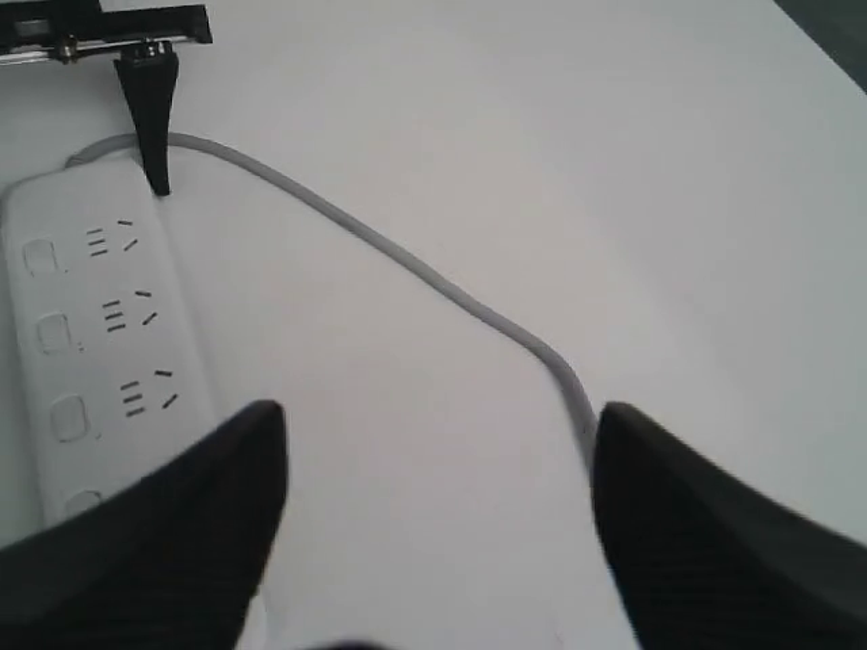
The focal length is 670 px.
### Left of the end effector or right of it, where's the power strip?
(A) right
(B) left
B

